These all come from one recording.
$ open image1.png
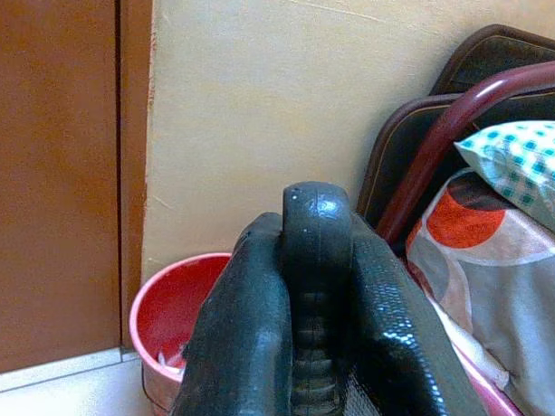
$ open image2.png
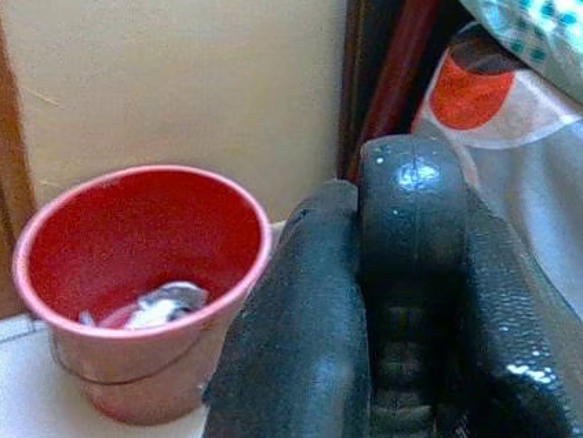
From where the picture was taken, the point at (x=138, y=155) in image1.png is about 0.556m away.
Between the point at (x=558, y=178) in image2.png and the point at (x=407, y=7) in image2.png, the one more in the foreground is the point at (x=558, y=178) in image2.png.
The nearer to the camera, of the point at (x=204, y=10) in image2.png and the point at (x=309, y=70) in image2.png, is the point at (x=204, y=10) in image2.png.
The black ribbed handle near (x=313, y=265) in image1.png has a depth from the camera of 0.067m.
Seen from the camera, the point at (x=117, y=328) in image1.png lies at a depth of 0.776m.
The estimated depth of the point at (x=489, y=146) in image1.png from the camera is 0.574m.
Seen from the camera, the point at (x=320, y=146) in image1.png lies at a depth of 0.676m.
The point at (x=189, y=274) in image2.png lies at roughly 0.909m from the camera.
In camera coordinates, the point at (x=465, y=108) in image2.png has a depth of 0.660m.
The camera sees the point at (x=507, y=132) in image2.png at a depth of 0.617m.
